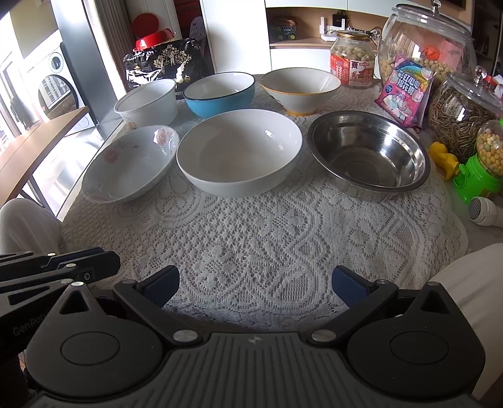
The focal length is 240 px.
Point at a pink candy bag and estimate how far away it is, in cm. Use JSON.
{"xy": [406, 91], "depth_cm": 35.3}
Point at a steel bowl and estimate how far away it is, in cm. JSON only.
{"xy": [367, 150], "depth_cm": 33.4}
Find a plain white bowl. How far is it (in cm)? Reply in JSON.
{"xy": [238, 150], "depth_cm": 36.0}
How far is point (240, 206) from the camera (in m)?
0.295
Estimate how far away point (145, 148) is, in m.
0.390
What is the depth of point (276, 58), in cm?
150.3
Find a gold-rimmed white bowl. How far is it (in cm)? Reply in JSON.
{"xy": [301, 88], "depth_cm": 43.8}
